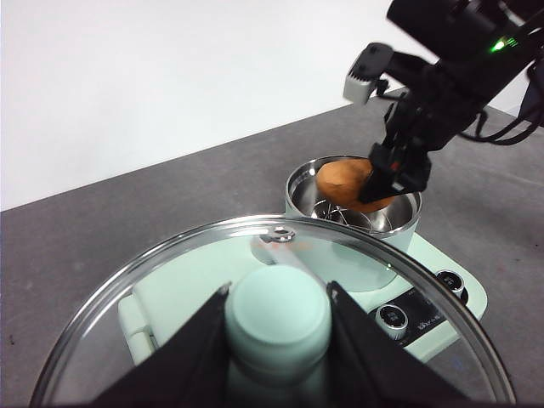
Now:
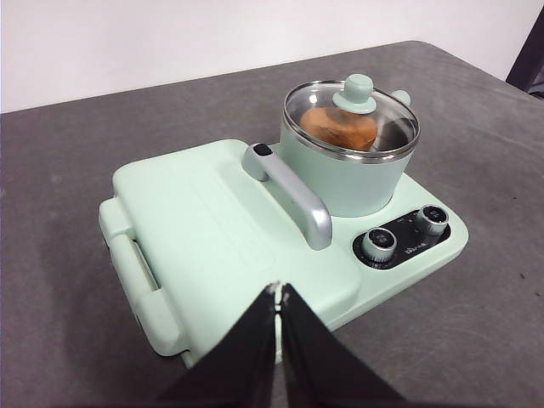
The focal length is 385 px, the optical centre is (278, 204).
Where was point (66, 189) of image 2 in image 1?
[89, 276]
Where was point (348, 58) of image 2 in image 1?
[354, 109]
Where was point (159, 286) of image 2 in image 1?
hidden
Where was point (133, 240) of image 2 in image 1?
[149, 335]
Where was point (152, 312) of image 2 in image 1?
out of view
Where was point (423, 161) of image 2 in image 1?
[437, 212]
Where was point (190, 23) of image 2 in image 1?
[199, 100]
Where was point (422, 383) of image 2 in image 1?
out of view
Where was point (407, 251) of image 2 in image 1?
[420, 326]
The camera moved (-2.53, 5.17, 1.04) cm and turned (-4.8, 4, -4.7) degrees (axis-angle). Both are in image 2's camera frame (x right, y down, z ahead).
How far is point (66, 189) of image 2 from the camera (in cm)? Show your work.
Match in image 1: (89, 276)
Lens distortion: small
Corrected for the turn = (89, 276) rotated by (4.8, -4, 4.7) degrees = (53, 228)
Shift in y = 228 − 189 = 39 px
Pixels from centre = 228 − 204 = 24 px
Depth = (focal length × move down − pixels from centre × move ahead) / shift = (385 × 5.17 − 24 × 1.04) / 39 = (1990.45 − 24.96) / 39 = 1965.49 / 39 = 50.4 cm
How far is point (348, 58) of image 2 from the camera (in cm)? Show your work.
Match in image 1: (354, 109)
Lens distortion: small
Corrected for the turn = (354, 109) rotated by (4.8, -4, 4.7) degrees = (337, 81)
Shift in y = 81 − 58 = 23 px
Pixels from centre = 81 − 204 = -123 px
Depth = (focal length × move down − pixels from centre × move ahead) / shift = (385 × 5.17 − (-123) × 1.04) / 23 = (1990.45 − (-127.92)) / 23 = 2118.37 / 23 = 92.1 cm
